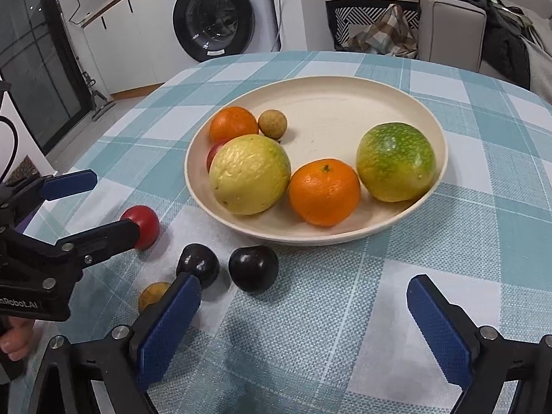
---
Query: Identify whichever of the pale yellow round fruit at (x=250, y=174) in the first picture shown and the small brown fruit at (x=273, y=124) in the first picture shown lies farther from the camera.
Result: The small brown fruit.
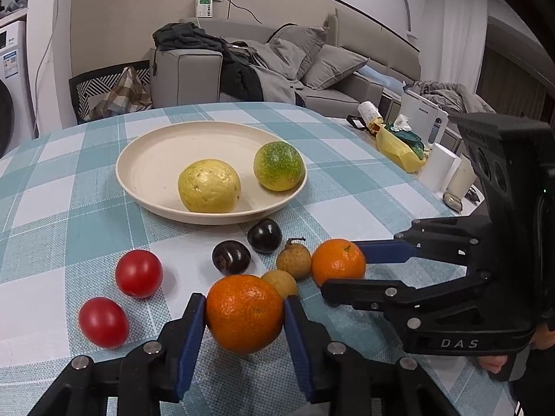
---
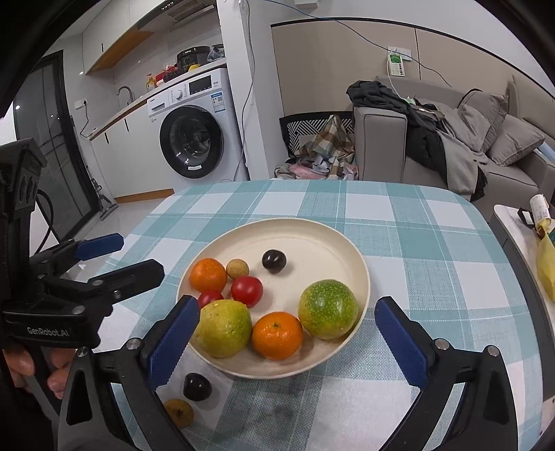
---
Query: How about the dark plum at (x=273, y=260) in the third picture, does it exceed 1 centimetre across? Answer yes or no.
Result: yes
